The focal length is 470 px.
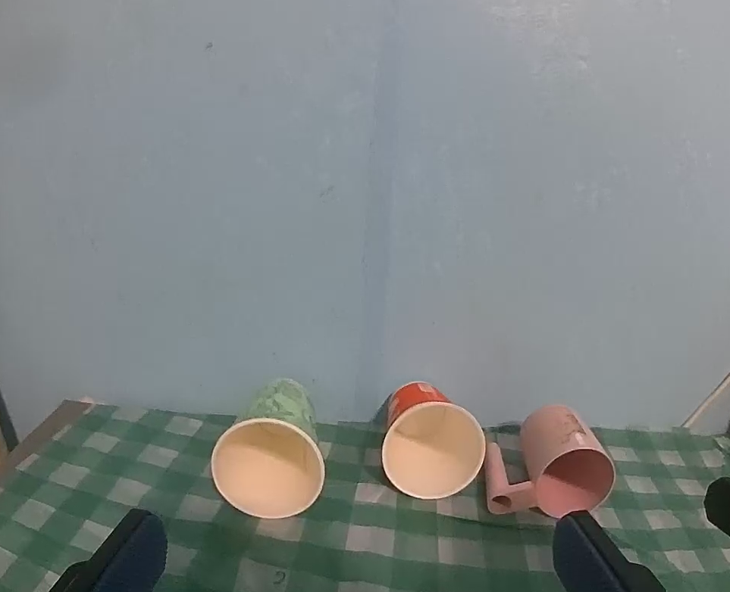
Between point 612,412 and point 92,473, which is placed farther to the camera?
point 612,412

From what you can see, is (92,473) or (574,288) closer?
(92,473)

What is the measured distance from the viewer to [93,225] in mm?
436

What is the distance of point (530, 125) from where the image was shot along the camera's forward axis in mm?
414

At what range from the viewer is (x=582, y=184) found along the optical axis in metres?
0.43

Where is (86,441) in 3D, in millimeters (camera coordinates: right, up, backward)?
(-287, -139, -399)

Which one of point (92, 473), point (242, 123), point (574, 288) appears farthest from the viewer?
point (574, 288)

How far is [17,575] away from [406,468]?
0.34m

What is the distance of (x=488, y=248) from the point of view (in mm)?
447

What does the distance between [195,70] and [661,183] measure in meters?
0.49

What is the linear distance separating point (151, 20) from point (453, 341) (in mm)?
464

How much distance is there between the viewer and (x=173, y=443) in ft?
1.38

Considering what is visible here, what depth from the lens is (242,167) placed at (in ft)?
1.40

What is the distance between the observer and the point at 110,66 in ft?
1.29

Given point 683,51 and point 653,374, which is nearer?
point 683,51

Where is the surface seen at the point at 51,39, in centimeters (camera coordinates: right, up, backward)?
(-34.3, 31.1, -37.9)

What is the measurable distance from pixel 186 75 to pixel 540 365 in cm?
47.4

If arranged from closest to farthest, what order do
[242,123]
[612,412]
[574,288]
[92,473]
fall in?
1. [92,473]
2. [242,123]
3. [574,288]
4. [612,412]

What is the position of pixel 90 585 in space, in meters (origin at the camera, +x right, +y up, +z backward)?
(-0.051, -0.051, -0.062)

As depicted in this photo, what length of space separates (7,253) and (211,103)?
30.8cm

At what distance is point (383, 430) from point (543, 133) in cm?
34.8

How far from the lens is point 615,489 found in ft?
1.27

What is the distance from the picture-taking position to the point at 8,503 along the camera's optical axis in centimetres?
28.8
